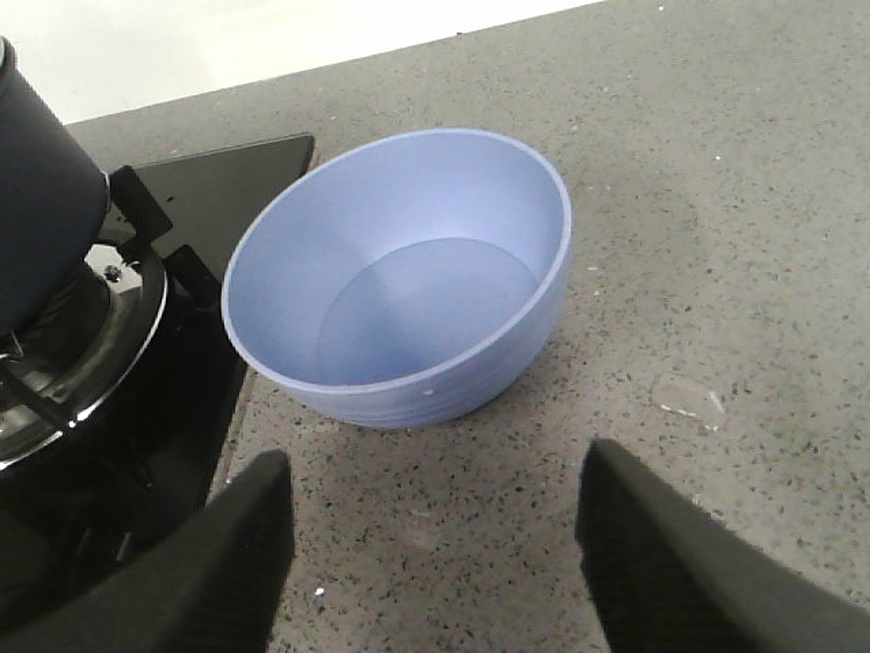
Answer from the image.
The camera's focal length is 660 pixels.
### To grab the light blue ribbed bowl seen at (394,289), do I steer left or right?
Looks like left.

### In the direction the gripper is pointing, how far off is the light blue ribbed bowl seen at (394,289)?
Roughly 22.5 cm.

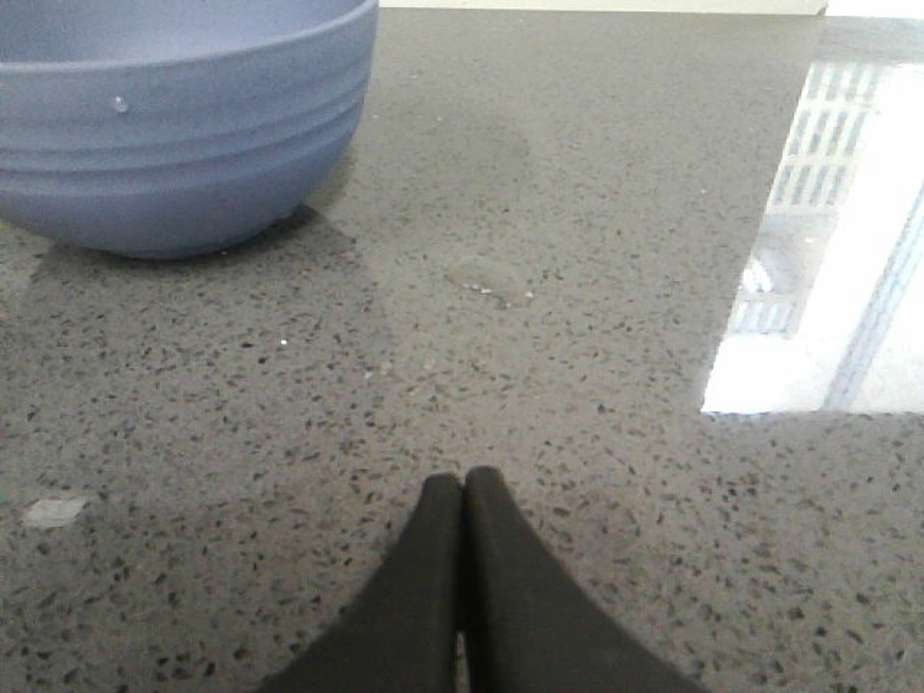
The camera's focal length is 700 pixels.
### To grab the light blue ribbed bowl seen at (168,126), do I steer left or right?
Looks like left.

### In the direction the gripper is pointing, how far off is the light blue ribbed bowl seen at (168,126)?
Roughly 8.2 cm.

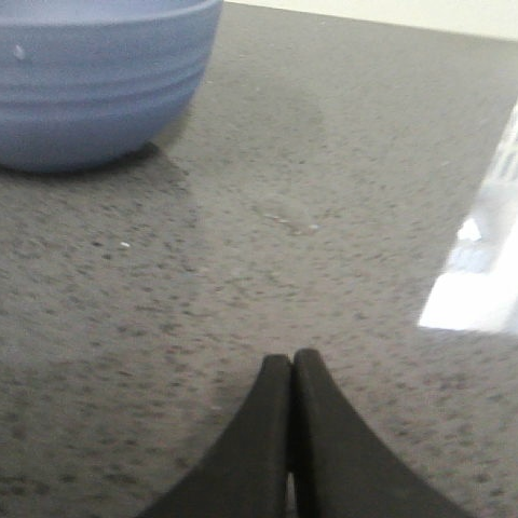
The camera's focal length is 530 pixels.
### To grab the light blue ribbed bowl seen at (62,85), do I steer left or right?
Looks like left.

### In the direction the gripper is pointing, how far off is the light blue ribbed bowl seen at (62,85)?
Roughly 8.3 cm.

